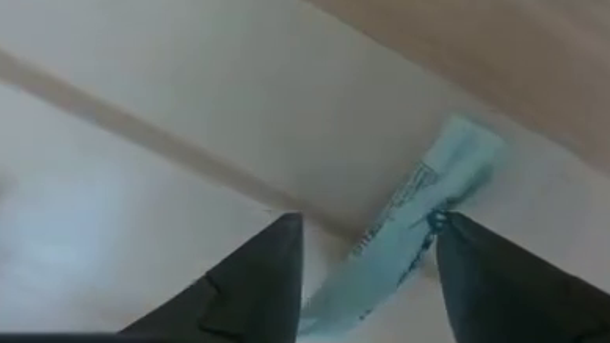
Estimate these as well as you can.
distant one of the point at <7, 241>, the point at <546, 19>: The point at <7, 241>.
the sachet located at <403, 223> depth (from camera): 0.117 meters.
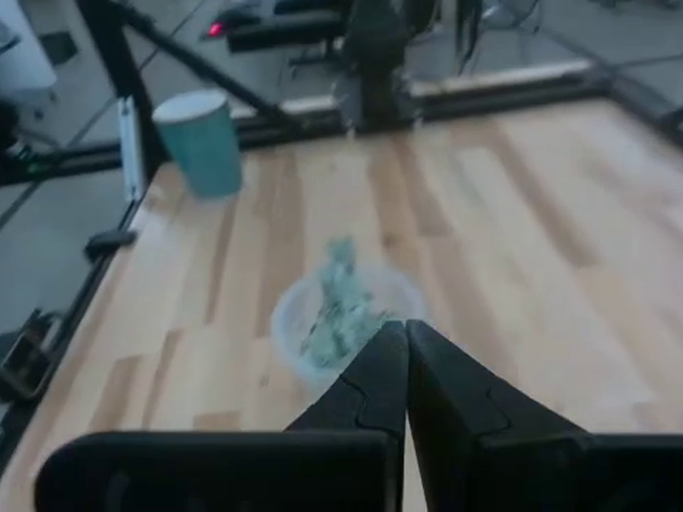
distant one of the cup located at <201, 150>, the point at <130, 364>: The cup located at <201, 150>.
the point at <682, 114> depth (from camera): 0.596 meters.
